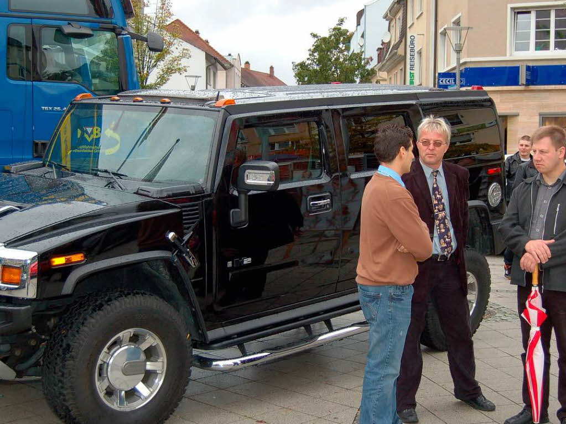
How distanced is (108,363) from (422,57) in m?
33.2

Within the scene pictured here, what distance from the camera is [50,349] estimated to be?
12.6ft

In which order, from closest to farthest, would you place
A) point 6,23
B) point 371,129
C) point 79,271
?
point 79,271
point 371,129
point 6,23

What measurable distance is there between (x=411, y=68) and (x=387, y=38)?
1385cm

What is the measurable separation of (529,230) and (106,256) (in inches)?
105

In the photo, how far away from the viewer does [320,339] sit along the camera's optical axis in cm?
500

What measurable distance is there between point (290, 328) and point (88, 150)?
197 centimetres

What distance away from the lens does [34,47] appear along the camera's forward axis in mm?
9525

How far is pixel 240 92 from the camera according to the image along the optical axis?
5.43m

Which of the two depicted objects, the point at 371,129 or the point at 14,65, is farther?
the point at 14,65

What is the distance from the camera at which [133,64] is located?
10485 millimetres

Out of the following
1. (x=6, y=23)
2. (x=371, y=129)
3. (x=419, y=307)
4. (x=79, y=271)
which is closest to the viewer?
(x=79, y=271)

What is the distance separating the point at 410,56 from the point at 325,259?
107 feet

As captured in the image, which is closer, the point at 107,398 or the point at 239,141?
the point at 107,398

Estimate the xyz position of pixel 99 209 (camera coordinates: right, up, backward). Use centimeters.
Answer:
(-106, 2, -408)

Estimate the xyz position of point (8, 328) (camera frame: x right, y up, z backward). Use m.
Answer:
(-1.42, -0.60, -3.62)

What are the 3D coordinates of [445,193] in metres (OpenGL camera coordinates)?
(1.10, 0.12, -4.75)

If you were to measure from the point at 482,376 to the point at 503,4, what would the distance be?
2302 centimetres

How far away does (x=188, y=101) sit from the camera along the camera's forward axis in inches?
197

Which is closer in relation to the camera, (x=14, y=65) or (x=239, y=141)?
(x=239, y=141)

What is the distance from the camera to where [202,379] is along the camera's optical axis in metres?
5.48

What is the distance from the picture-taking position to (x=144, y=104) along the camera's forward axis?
5.12 meters

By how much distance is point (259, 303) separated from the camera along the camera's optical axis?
479 centimetres
